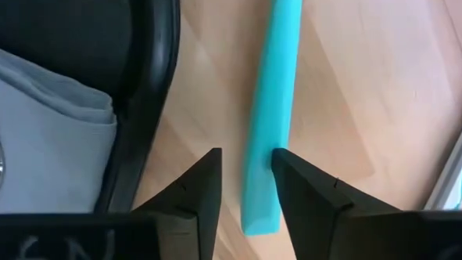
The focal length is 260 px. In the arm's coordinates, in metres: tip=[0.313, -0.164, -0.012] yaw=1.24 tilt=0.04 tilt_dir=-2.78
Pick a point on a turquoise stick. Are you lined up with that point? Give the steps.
Turquoise stick: at (272, 95)
Spot straight below the gripper: (254, 161)
Gap right in the picture ≈ 0.006 m
Gap up in the picture ≈ 0.029 m
Picture right, in the arm's axes = (cos(yaw), sin(yaw)) = (cos(1.24), sin(1.24)) = (0.325, 0.946)
Picture up, in the arm's axes = (-sin(yaw), cos(yaw)) = (-0.946, 0.325)
Move = gap right · picture right + gap up · picture up = 0.006 · (0.325, 0.946) + 0.029 · (-0.946, 0.325) = (-0.025, 0.015) m
New position = tip + move = (0.313, -0.164) + (-0.025, 0.015) = (0.288, -0.149) m
Length of the move = √((-0.025)² + 0.015²) = 0.029 m
Lined up (within 0.02 m)? 0.029 ≥ 0.02, so no
